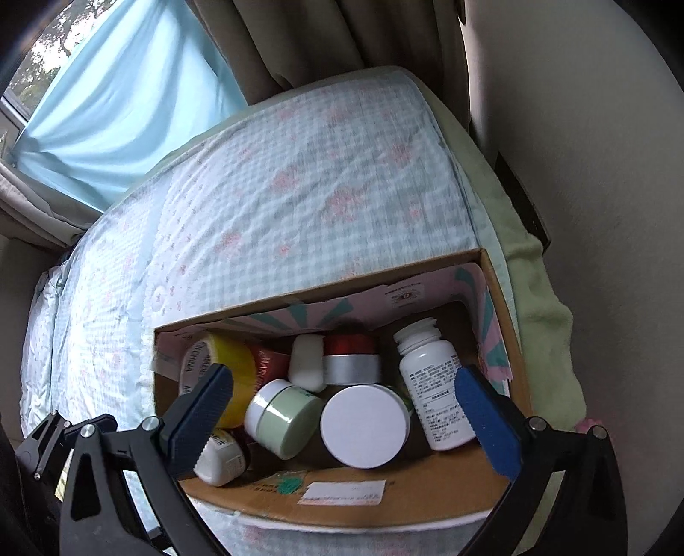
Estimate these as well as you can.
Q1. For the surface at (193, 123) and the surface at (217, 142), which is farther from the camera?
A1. the surface at (193, 123)

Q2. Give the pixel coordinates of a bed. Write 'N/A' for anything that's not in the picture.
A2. (299, 170)

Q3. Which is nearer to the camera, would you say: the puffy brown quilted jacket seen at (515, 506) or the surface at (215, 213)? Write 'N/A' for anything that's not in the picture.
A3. N/A

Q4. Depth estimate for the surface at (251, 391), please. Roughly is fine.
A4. 21 cm

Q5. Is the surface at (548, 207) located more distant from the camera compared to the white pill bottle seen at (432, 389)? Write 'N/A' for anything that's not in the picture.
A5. yes

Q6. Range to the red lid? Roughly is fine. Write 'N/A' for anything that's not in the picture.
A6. 22 cm

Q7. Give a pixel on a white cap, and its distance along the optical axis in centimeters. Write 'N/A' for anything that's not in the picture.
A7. (307, 362), 25 cm

